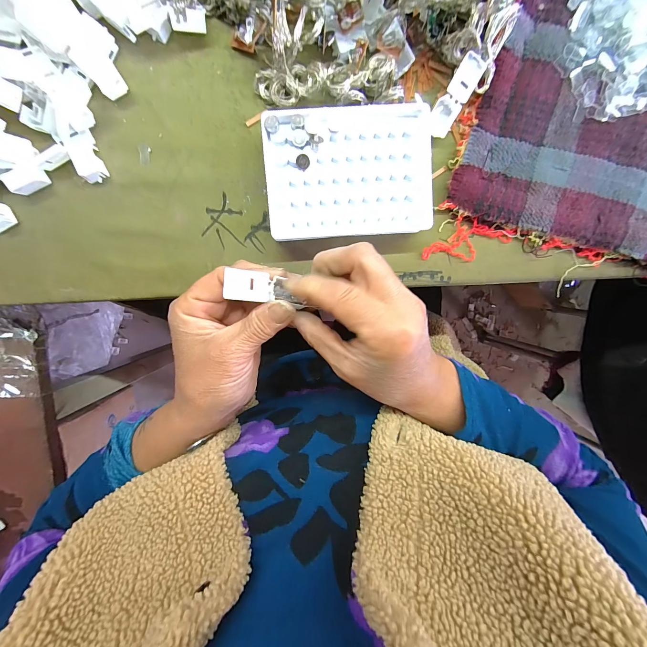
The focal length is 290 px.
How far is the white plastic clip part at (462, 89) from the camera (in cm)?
23.2
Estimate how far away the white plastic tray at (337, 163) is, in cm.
23.1
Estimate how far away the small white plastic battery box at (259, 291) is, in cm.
18.9
